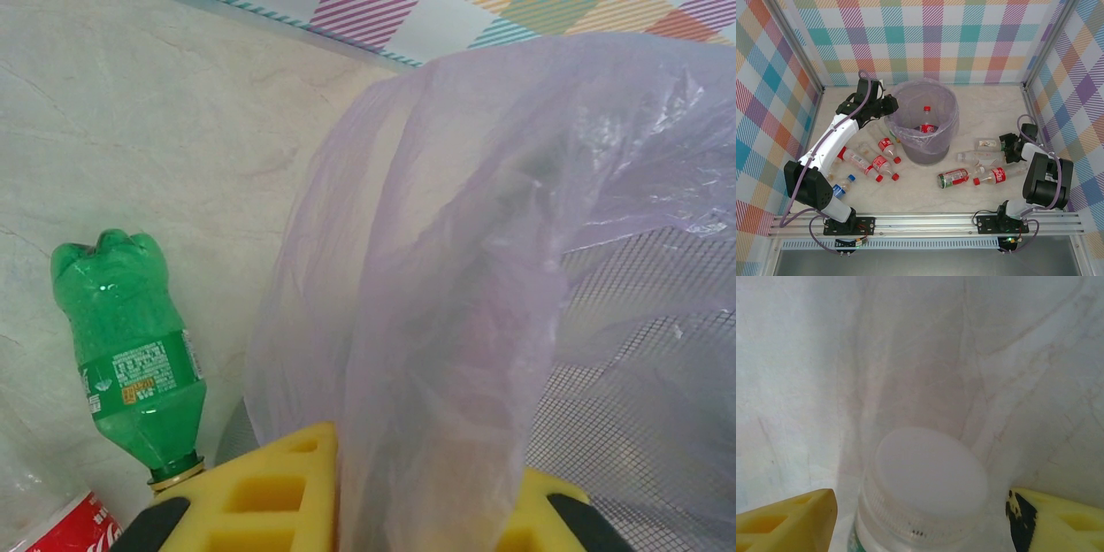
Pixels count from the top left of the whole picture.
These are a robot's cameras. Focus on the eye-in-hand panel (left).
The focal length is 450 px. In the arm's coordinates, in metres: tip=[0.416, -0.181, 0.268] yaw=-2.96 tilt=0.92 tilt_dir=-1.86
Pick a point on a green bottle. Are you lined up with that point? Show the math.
Green bottle: pixel (134, 357)
Spot straight below the gripper: (183, 441)
Offset right in the image: about -0.034 m
Offset up in the image: about 0.043 m
Image right, in the arm's axes = (cos(yaw), sin(yaw)) = (cos(-2.96), sin(-2.96)) = (-0.984, -0.181)
Image up, in the arm's axes = (-sin(yaw), cos(yaw)) = (0.181, -0.984)
Move = offset right * image right + offset up * image up = -0.034 * (-0.984, -0.181) + 0.043 * (0.181, -0.984) = (0.041, -0.036) m
Target = tip + move = (0.416, -0.181) + (0.041, -0.036) = (0.457, -0.217) m
Length of the move = sqrt(0.041^2 + (-0.036)^2) = 0.055 m
Lined up (within 0.02 m)? 0.055 >= 0.02, so no
